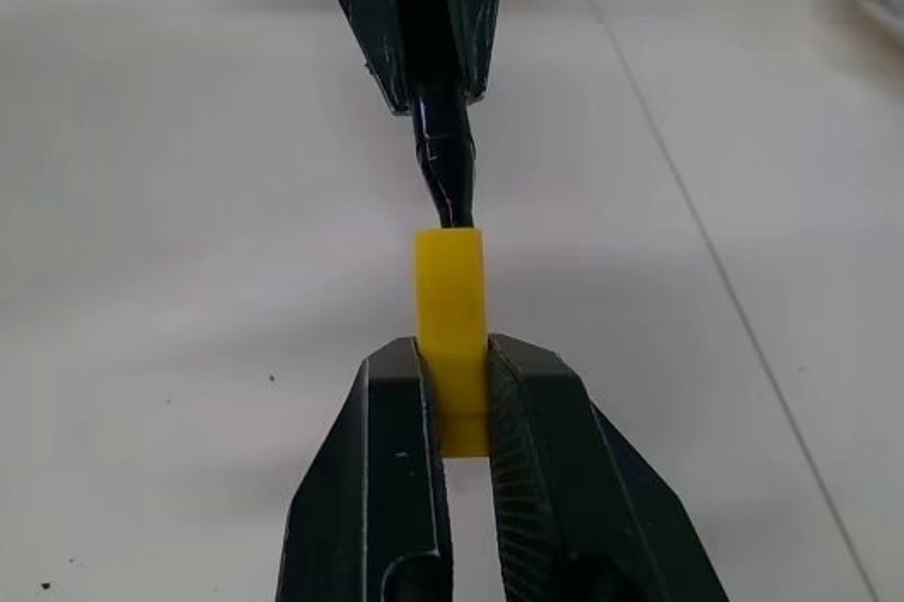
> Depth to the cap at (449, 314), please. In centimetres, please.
Approximately 9.3 cm.
